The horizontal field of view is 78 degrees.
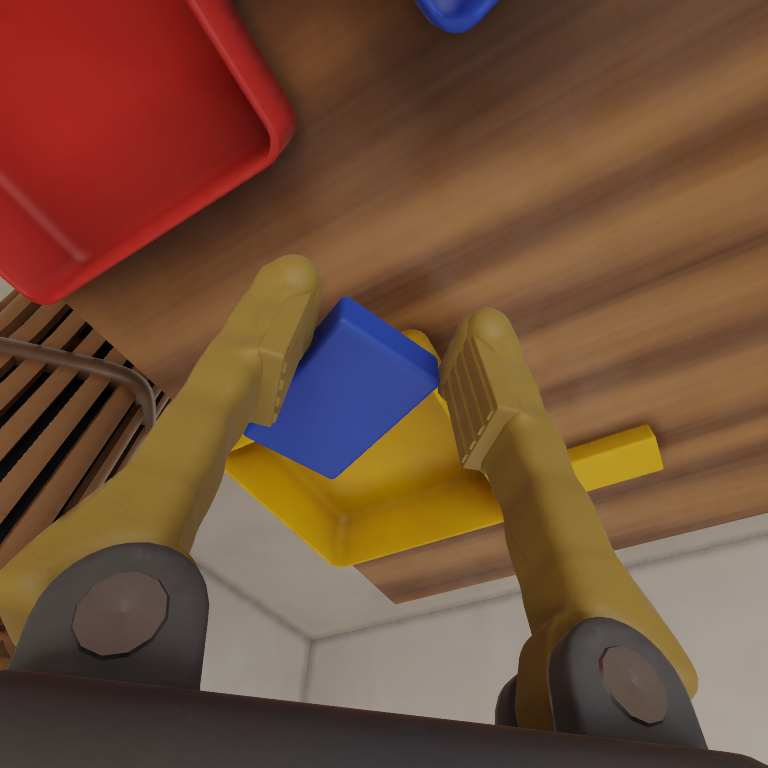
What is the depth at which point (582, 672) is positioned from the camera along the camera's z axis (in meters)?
0.06

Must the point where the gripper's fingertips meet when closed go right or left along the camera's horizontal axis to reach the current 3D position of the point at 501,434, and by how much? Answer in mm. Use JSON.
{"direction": "right", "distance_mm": 27}

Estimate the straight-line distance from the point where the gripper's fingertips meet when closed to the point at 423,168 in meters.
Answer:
0.12

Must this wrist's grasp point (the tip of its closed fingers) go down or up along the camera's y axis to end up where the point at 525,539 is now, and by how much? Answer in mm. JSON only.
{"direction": "down", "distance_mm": 46}

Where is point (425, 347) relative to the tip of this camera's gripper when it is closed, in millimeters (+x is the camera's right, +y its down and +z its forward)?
(22, -4, 119)

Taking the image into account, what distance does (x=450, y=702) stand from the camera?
5.989 feet

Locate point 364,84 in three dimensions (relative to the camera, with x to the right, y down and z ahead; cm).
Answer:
(-0.8, -12.4, 19.4)

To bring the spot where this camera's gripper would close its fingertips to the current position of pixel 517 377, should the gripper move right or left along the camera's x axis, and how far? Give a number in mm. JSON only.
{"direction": "right", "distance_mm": 33}

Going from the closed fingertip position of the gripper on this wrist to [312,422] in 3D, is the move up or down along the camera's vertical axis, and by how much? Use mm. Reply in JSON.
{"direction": "down", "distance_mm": 27}

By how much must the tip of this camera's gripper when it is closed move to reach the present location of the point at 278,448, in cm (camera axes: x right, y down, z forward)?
(-3.4, 3.6, 1.7)

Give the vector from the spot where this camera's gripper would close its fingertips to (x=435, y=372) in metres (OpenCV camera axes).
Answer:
(0.015, 0.012, 0.001)

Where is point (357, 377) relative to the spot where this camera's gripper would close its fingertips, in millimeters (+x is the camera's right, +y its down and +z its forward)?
(-7, 14, -2)

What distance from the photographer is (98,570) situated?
0.05 meters

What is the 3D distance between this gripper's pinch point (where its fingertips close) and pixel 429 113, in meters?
0.12

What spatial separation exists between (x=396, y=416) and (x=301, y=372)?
0.104 feet

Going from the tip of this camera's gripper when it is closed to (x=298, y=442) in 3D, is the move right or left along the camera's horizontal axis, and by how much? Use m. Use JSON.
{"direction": "left", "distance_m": 0.027}

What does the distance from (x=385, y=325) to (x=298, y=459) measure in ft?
0.18

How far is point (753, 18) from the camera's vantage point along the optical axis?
179 millimetres

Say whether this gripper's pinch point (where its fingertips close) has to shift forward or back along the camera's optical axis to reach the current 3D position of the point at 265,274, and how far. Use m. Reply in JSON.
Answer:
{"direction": "back", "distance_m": 0.019}

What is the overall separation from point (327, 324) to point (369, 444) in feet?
0.14
